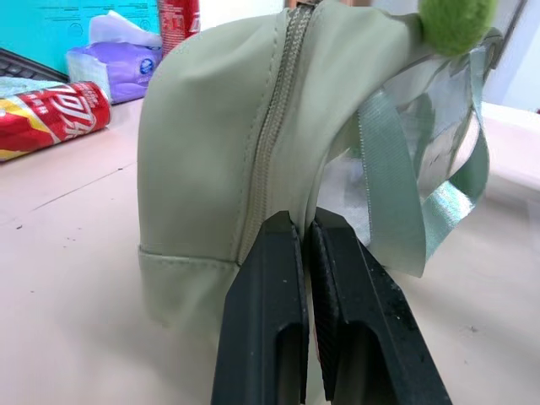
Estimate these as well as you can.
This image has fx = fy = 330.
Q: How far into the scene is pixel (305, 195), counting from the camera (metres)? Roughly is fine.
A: Its depth is about 0.09 m.
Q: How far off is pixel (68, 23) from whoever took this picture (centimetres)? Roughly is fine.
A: About 47 cm from the camera.
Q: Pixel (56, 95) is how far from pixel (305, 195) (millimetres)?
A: approx 354 mm
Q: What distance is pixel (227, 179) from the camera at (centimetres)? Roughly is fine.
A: 12 cm, roughly.
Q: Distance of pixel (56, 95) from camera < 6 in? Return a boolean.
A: false
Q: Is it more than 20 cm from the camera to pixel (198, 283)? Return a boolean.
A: false
